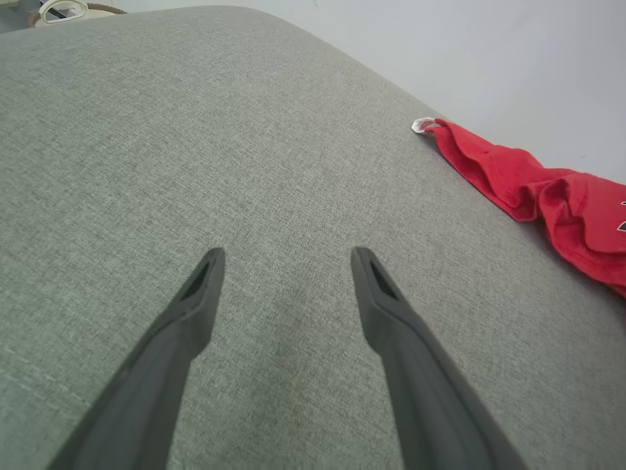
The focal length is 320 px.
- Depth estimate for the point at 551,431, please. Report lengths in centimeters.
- The depth is 15.7 cm.
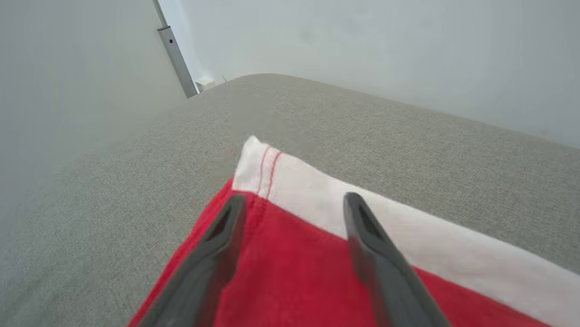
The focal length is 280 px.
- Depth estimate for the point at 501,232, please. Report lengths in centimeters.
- The depth is 15.7 cm.
